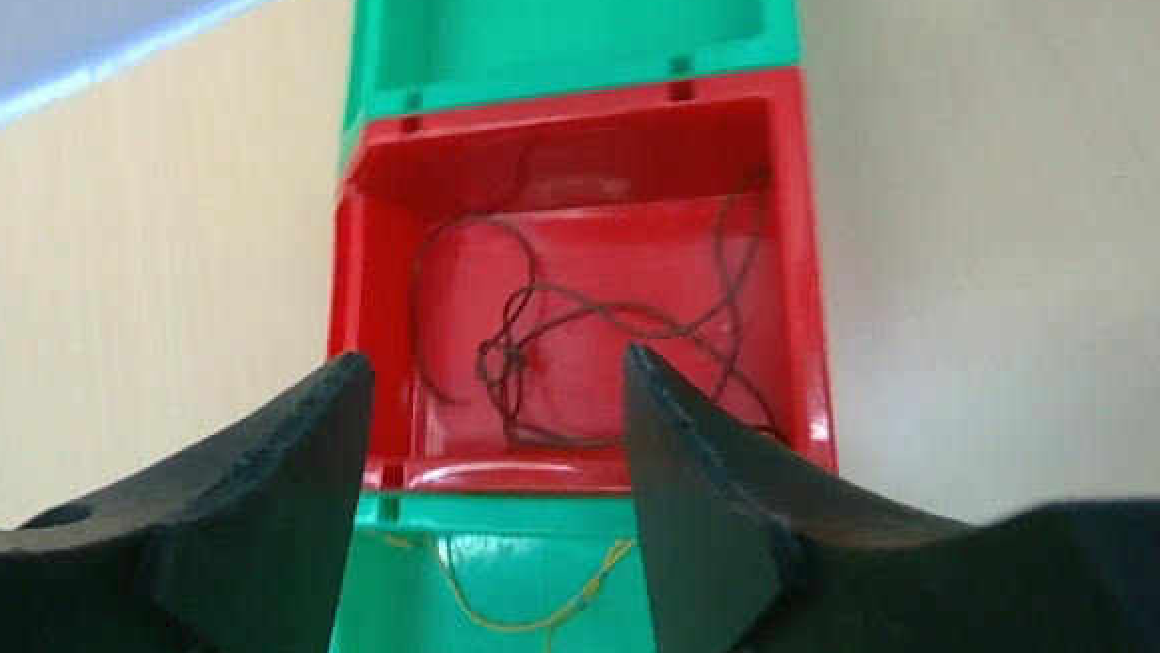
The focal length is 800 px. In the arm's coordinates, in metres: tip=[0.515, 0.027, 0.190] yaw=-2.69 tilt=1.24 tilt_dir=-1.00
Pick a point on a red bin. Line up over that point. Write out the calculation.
Red bin: pixel (796, 279)
Spot straight below the gripper: (644, 452)
Offset right in the picture ≈ 0.057 m
Offset up in the picture ≈ 0.036 m
Picture right, in the arm's axes = (cos(yaw), sin(yaw)) = (cos(-2.69), sin(-2.69)) = (-0.900, -0.436)
Picture up, in the arm's axes = (-sin(yaw), cos(yaw)) = (0.436, -0.900)
Move = offset right * picture right + offset up * picture up = 0.057 * (-0.900, -0.436) + 0.036 * (0.436, -0.900) = (-0.036, -0.057) m
New position = tip + move = (0.515, 0.027) + (-0.036, -0.057) = (0.479, -0.030) m
Distance to move = sqrt((-0.036)^2 + (-0.057)^2) = 0.067 m
Lined up to begin with (within 0.02 m)? 0.067 >= 0.02, so no
